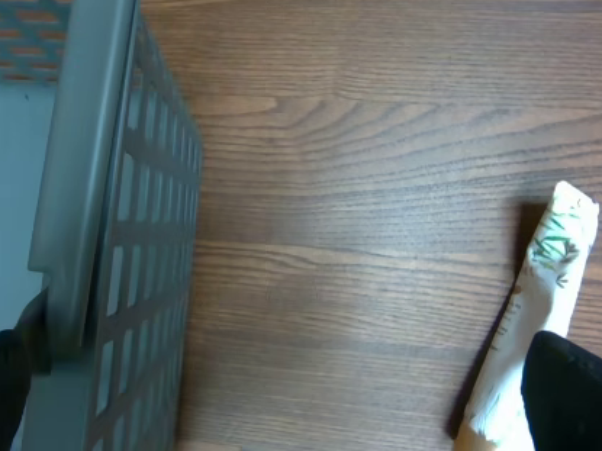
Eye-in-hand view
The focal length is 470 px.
Straight-line range from the fingertips to the tube: 30.8 cm.
